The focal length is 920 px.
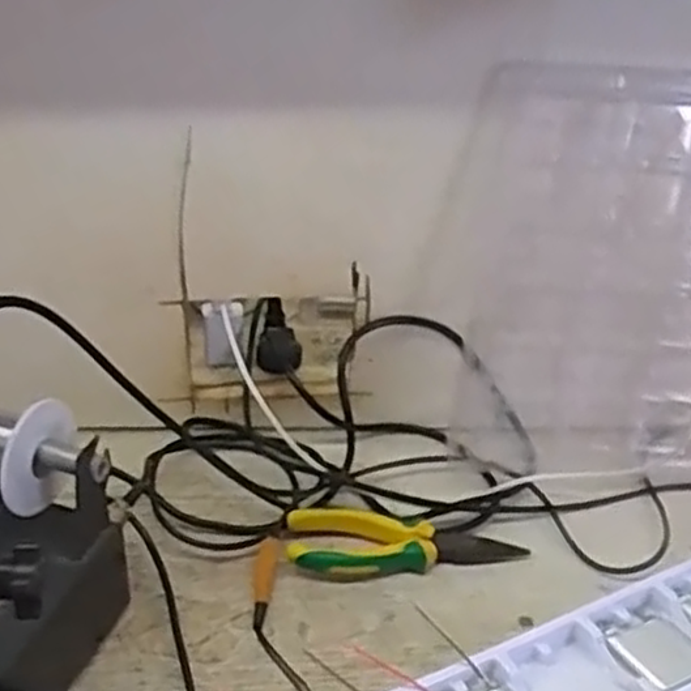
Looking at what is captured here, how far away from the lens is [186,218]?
60.8 centimetres

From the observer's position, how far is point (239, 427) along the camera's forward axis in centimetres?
68.6

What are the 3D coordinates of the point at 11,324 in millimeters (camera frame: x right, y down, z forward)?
(-207, -12, 566)

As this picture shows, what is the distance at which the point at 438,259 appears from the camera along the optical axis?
0.628 meters

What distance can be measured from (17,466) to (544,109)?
14.18 inches

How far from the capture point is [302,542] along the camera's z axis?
590 mm

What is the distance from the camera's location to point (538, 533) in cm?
61.3

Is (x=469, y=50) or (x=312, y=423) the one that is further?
(x=312, y=423)

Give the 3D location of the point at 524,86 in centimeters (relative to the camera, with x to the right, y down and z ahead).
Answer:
(10.1, -14.4, 57.1)

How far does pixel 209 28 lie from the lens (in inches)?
20.98

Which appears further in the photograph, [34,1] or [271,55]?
[271,55]

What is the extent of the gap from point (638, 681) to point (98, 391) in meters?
0.428

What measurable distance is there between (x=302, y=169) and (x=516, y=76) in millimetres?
135

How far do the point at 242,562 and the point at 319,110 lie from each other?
0.281 metres

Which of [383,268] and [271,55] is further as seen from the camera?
[383,268]

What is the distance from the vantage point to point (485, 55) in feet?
1.862

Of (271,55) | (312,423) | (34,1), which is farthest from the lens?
(312,423)

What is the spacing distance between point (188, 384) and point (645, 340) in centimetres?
31.7

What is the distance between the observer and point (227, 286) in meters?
0.637

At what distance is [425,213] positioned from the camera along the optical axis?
2.025 feet

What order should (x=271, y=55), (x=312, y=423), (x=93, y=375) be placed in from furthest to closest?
(x=312, y=423) → (x=93, y=375) → (x=271, y=55)

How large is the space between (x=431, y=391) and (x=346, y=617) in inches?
7.71

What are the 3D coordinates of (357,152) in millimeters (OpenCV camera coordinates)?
(6, -115, 597)
